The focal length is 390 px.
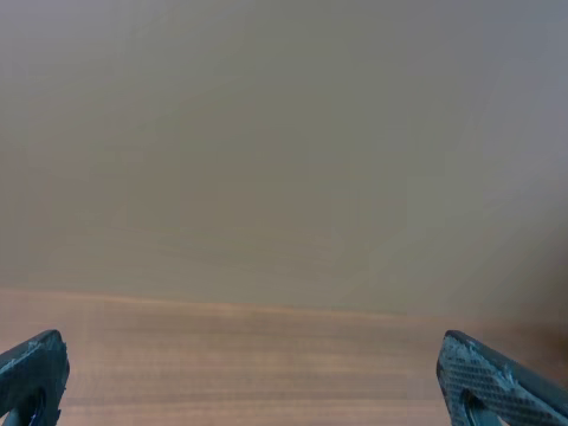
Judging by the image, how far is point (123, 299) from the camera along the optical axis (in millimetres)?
607

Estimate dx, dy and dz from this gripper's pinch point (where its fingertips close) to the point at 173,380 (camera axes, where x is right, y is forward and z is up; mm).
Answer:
(-125, 356, -168)

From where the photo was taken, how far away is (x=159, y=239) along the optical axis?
60.2 centimetres

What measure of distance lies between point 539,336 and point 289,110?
65.4cm

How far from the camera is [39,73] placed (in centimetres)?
50.0

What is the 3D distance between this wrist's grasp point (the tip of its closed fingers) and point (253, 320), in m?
0.551

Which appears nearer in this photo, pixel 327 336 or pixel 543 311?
pixel 327 336

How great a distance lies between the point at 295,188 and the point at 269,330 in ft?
0.755

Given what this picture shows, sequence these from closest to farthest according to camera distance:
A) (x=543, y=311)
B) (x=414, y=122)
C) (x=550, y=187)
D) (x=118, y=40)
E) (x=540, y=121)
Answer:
(x=118, y=40) < (x=414, y=122) < (x=540, y=121) < (x=550, y=187) < (x=543, y=311)

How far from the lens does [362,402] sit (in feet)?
1.580

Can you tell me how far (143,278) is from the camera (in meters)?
0.614

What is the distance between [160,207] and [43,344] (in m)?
0.528

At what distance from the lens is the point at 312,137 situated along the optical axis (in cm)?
61.4

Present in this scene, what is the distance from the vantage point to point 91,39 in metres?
0.503

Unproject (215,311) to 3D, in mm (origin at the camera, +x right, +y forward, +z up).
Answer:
(-113, 627, -163)

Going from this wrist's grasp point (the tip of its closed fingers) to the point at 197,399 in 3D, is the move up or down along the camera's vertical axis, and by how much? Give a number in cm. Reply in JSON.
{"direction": "down", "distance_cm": 17.9}

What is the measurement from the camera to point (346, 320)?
0.689m

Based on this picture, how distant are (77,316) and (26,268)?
124mm

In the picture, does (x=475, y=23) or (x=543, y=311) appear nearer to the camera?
(x=475, y=23)

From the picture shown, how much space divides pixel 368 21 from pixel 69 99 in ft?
1.479

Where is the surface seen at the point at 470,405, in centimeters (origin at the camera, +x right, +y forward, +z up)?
(4.1, 8.6, -4.2)

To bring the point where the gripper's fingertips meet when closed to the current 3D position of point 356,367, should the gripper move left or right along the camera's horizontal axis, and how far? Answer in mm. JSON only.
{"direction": "right", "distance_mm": 111}

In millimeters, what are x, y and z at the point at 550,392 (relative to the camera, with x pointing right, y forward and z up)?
(45, 67, -30)

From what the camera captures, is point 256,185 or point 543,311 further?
point 543,311

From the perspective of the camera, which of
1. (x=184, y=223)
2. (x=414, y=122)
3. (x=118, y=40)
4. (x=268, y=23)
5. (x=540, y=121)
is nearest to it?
(x=118, y=40)

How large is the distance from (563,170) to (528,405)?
0.830 m

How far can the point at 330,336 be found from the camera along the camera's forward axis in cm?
62.4
